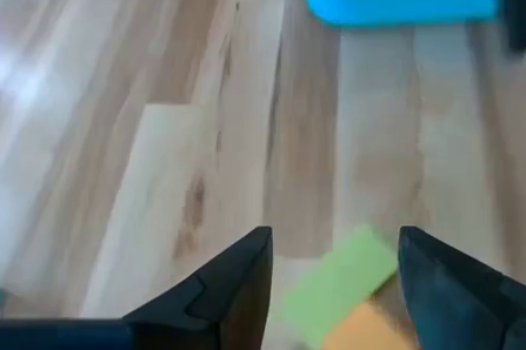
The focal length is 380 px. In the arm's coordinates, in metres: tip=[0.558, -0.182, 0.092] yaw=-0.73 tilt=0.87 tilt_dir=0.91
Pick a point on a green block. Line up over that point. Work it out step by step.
Green block: at (355, 268)
Where the gripper would land: (341, 302)
Gap right in the picture ≈ 0.007 m
Gap up in the picture ≈ 0.016 m
Picture right, in the arm's axes = (cos(yaw), sin(yaw)) = (cos(-0.73), sin(-0.73)) = (0.745, -0.667)
Picture up, in the arm's axes = (-sin(yaw), cos(yaw)) = (0.667, 0.745)
Move = gap right × picture right + gap up × picture up = 0.007 × (0.745, -0.667) + 0.016 × (0.667, 0.745) = (0.016, 0.007) m
Target = tip + move = (0.558, -0.182) + (0.016, 0.007) = (0.574, -0.175) m
Length of the move = √(0.016² + 0.007²) = 0.017 m
Lined up before moving (within 0.02 m)? 0.017 < 0.02, so yes
